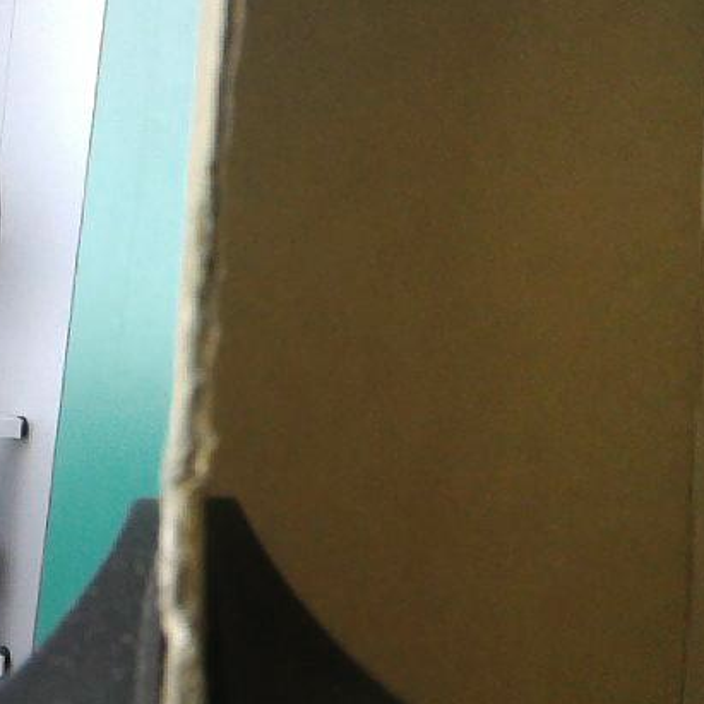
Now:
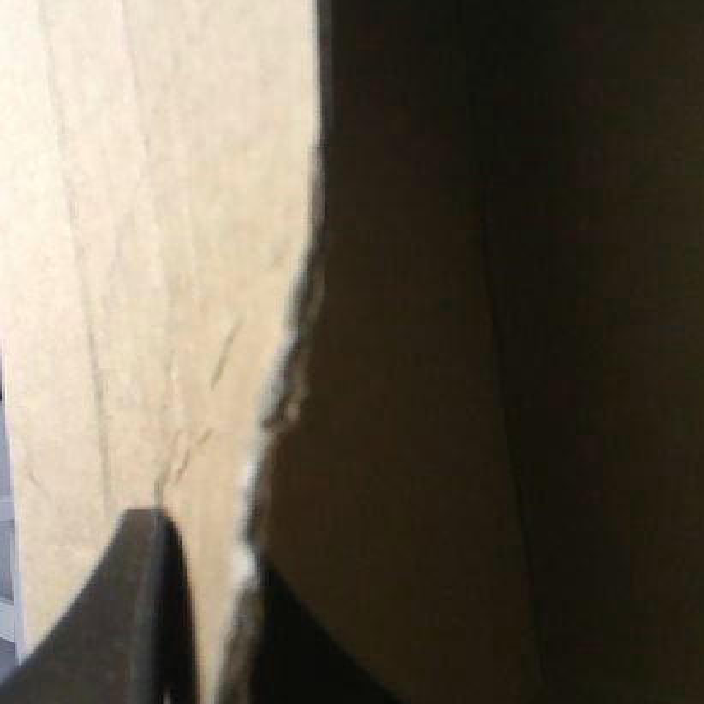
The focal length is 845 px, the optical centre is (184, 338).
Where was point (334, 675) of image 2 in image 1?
on the gripper
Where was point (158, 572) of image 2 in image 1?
on the gripper
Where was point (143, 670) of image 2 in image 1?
on the gripper
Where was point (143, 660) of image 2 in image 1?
on the gripper
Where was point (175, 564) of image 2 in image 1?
on the gripper
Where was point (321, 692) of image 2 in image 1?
on the gripper
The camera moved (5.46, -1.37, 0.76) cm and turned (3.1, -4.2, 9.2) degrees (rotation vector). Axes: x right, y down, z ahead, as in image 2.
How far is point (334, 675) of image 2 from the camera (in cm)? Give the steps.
In image 1: it moves with the camera, so can't triangulate
Estimated depth ≈ 7.5 cm
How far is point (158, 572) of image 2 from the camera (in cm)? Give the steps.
In image 1: it moves with the camera, so can't triangulate
Estimated depth ≈ 9.3 cm
